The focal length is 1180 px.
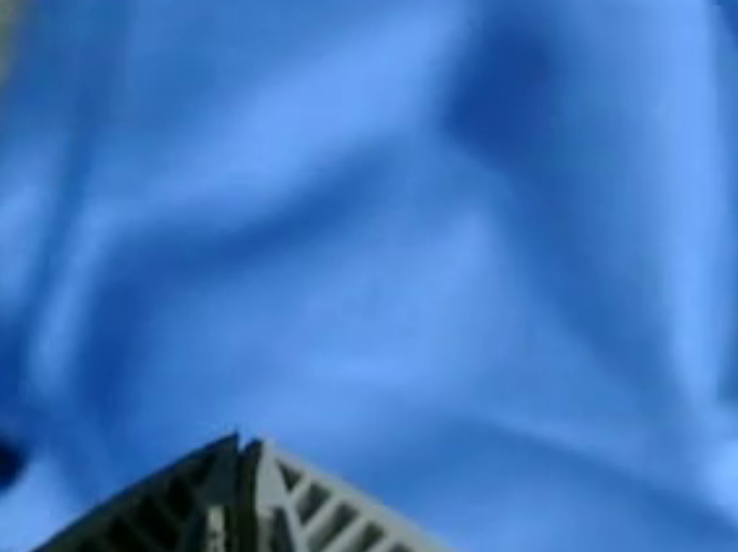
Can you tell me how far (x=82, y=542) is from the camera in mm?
104

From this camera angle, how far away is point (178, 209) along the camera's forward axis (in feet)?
0.54

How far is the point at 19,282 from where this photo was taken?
169 mm

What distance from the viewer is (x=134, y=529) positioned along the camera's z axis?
10.7 cm

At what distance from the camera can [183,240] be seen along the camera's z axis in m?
0.17
